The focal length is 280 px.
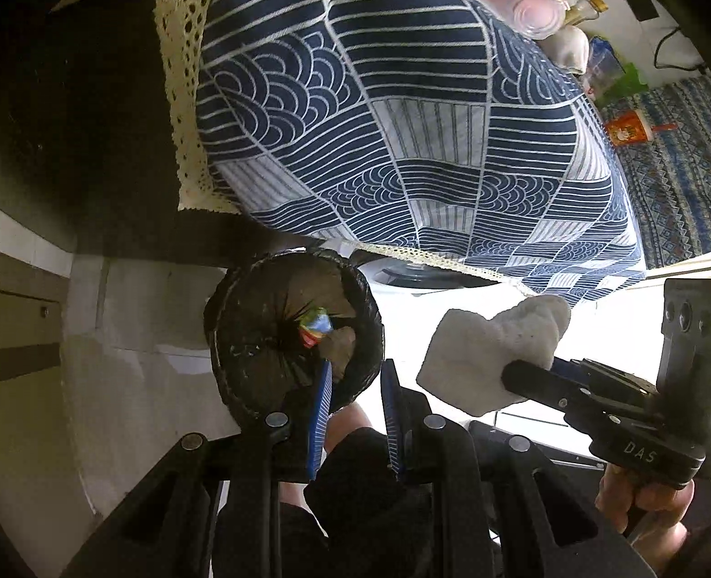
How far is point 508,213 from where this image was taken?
25.3cm

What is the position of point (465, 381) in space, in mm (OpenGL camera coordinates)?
(62, -52, -143)

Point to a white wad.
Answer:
[571, 45]

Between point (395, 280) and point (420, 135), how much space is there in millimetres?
532

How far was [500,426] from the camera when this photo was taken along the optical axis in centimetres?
127.1

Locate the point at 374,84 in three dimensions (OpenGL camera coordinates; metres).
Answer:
(0.011, 0.118, -0.130)

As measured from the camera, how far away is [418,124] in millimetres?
163

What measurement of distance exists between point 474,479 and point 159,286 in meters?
0.898

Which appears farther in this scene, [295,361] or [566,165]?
[295,361]

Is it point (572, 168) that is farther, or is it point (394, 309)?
point (394, 309)

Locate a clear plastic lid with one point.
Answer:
(536, 13)

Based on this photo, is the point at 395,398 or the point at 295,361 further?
the point at 295,361

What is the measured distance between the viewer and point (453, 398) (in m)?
0.145

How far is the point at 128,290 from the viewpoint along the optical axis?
25.42 inches

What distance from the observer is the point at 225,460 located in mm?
60

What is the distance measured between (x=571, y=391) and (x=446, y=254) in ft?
1.086

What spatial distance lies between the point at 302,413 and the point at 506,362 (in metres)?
0.109

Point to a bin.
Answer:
(230, 358)

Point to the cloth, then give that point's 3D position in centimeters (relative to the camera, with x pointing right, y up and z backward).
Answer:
[488,353], at (7.1, -3.4, -13.5)

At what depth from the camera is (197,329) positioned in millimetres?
744

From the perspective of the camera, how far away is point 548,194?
19.9cm
